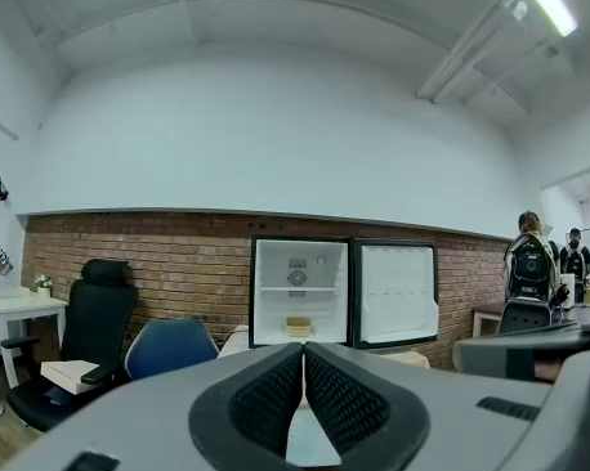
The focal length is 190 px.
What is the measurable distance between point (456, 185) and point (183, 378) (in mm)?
2026

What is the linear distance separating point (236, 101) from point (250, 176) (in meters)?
0.655

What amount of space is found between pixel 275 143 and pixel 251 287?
93.9 cm

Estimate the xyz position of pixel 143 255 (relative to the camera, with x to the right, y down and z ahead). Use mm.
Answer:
(-1024, 125, 1128)

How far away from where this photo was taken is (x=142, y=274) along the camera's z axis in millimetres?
1104

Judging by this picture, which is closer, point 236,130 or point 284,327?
point 284,327

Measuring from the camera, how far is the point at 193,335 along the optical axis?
869 millimetres

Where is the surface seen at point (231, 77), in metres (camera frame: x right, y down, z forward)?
(-0.510, -1.262, 1.287)

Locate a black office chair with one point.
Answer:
(93, 313)

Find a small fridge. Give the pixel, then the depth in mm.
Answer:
(299, 294), 983 mm

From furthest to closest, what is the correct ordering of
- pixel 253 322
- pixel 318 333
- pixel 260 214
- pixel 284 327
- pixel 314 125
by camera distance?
pixel 314 125
pixel 260 214
pixel 284 327
pixel 318 333
pixel 253 322

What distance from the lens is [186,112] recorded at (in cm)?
118.9

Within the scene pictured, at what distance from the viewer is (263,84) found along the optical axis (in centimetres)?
130.5

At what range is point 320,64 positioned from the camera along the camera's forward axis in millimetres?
1416

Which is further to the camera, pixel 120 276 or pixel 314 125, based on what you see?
pixel 314 125

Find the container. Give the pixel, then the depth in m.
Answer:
(299, 327), 0.805 m

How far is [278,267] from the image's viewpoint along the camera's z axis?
0.998 meters

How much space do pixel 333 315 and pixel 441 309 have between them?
3.689 feet

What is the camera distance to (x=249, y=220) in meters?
1.245

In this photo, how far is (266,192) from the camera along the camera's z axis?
115.1cm
